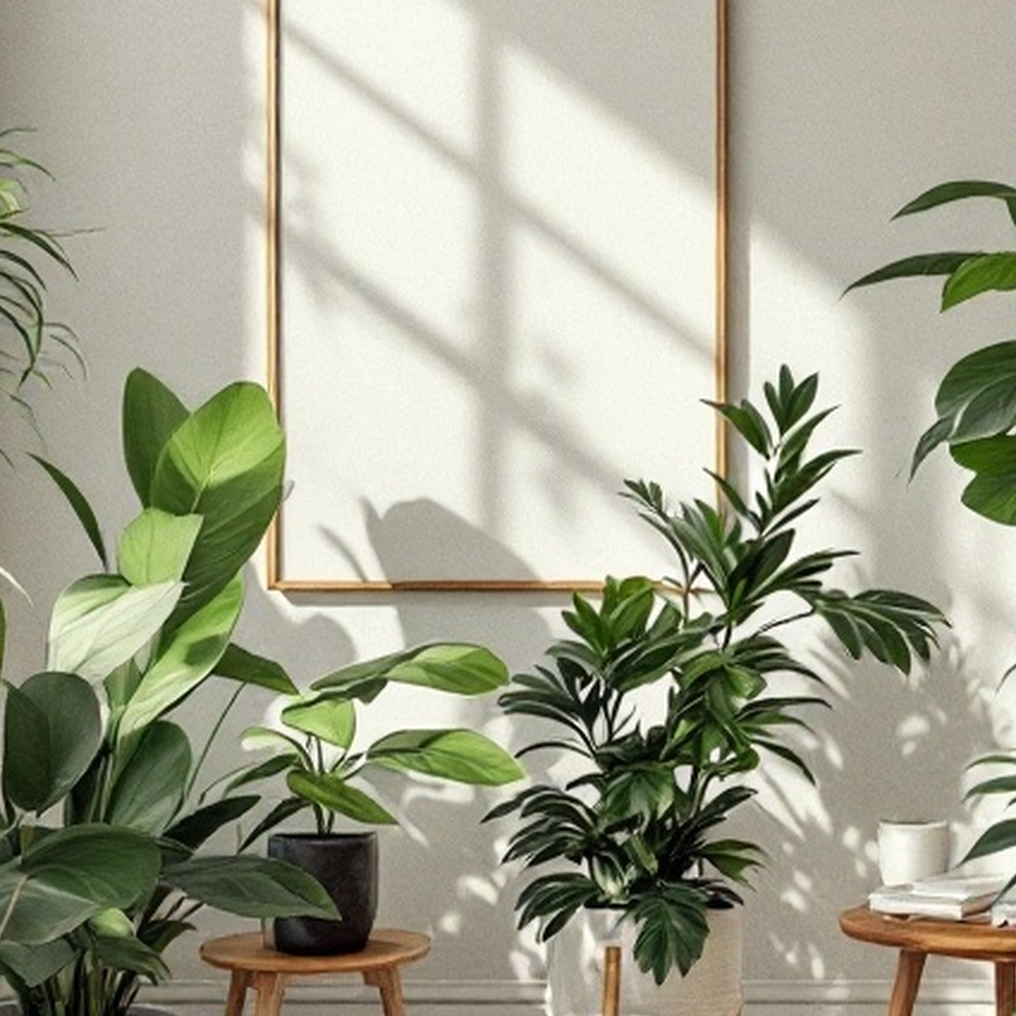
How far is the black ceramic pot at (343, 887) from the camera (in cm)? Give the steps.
Edges: (322, 831), (322, 957)
Real span ≈ 20.7 cm
Apparent span = 957 − 831 = 126 px
Focal length ≈ 2490 px
Distance from the camera = focal length × real span ÷ apparent span = 2490 × 20.7 ÷ 126 = 409.1 cm
